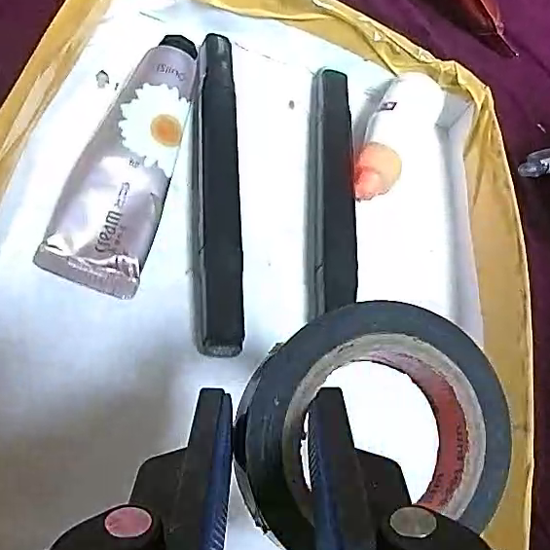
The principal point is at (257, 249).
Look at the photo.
in camera coordinates (x right, y up, z backward), what is the position of the cream tube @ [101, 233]? use m.
Answer:
(-0.054, 0.008, -0.197)
Provide the 3D position vector of the black tape roll in the camera's frame, axes x right, y up, z backward, in m.
Answer:
(0.036, -0.020, -0.127)
